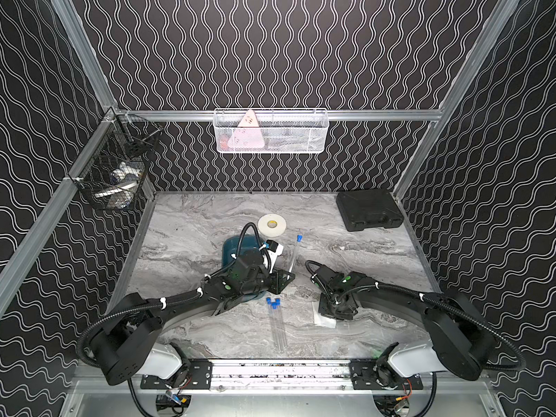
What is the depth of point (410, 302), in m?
0.505
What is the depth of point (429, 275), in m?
1.025
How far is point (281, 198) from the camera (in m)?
1.221
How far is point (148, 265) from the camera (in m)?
0.994
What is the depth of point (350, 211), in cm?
110.4
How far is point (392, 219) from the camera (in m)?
1.064
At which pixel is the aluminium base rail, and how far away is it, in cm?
(225, 376), 76.8 cm
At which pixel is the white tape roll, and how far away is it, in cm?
(272, 225), 110.9 cm
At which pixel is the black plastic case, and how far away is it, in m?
(361, 209), 1.098 m
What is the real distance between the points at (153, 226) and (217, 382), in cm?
66.3
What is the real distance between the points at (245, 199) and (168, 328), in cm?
78.4
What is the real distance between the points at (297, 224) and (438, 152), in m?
0.607
